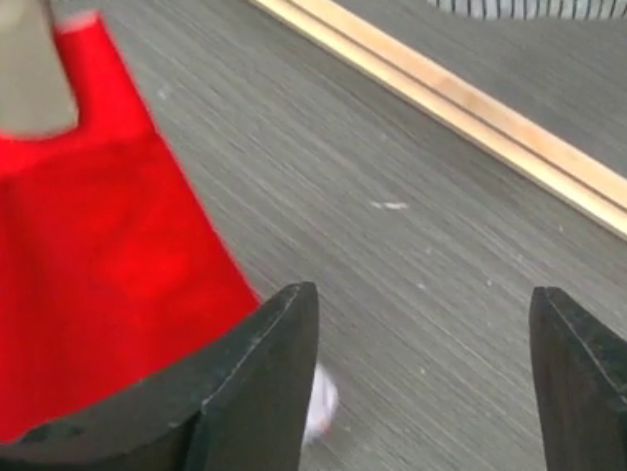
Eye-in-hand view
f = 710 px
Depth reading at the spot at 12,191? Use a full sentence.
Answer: The range from the camera to the spot at 12,191 is 8.9 inches.
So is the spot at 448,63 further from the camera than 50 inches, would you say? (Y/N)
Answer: N
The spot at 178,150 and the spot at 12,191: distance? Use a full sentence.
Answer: A string stretched from the spot at 178,150 to the spot at 12,191 would measure 11.2 inches.
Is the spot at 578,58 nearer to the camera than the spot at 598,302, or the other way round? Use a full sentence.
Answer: Weighing the spot at 598,302 against the spot at 578,58 for camera distance, the nearer is the spot at 598,302.
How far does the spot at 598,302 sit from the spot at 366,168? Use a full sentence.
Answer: The spot at 598,302 lies at a distance from the spot at 366,168 of about 6.9 inches.
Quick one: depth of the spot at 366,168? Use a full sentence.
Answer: Along the camera's viewing axis, the spot at 366,168 is 19.0 inches out.
